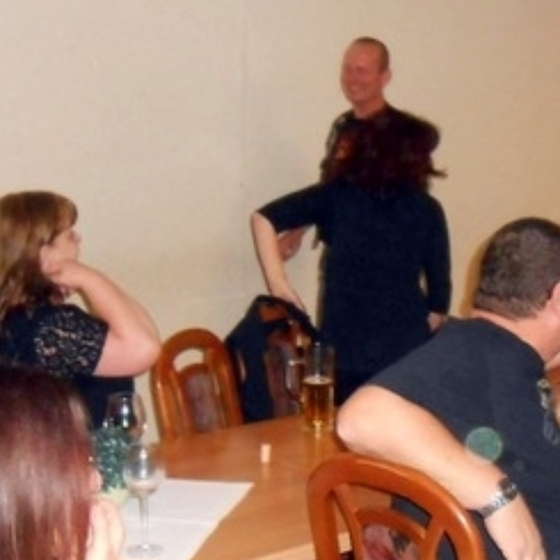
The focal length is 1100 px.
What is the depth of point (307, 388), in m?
2.874
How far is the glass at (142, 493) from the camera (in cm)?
193.4
